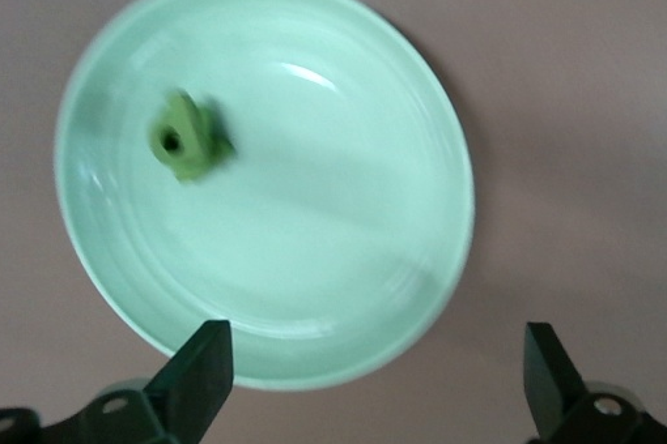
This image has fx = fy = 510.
Answer true or false: in the wrist camera view, the gripper is to the left of the green letter at (183, 136). Answer: false
Would pushing the green letter at (183, 136) toward the gripper mean moving it leftward in the camera's view? Answer: no
